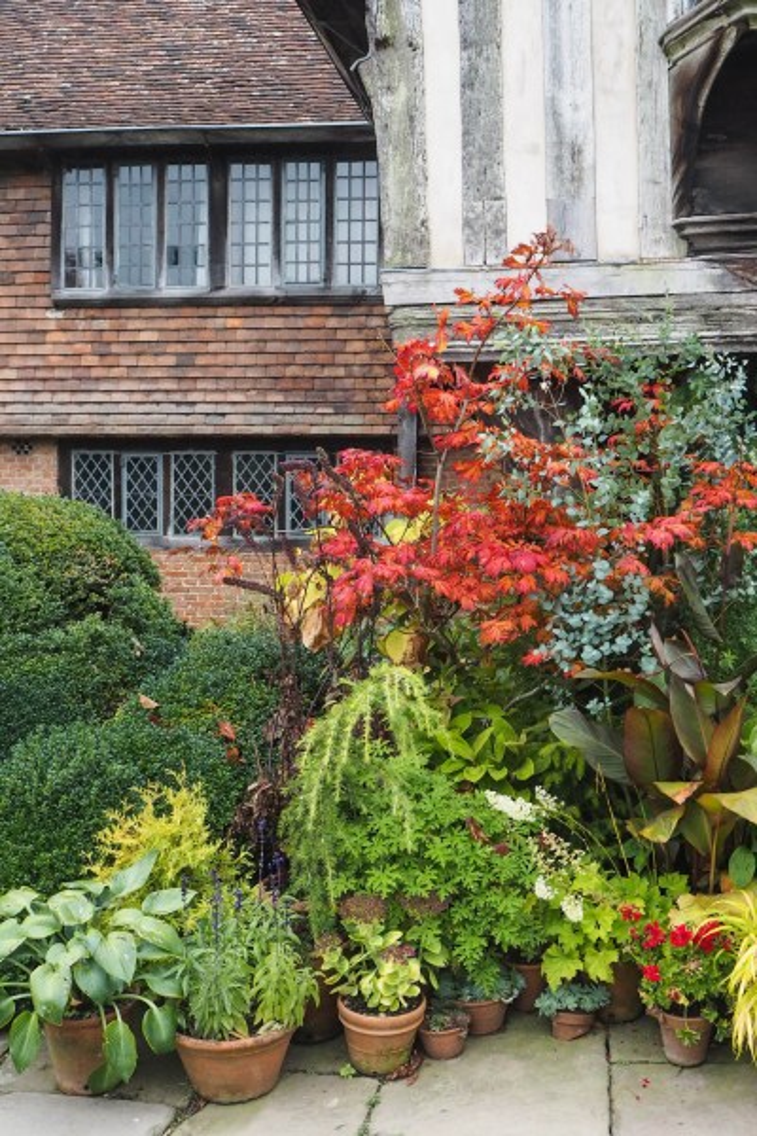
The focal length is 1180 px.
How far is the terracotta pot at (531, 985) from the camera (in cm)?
490.6
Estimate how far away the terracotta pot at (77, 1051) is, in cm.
442.2
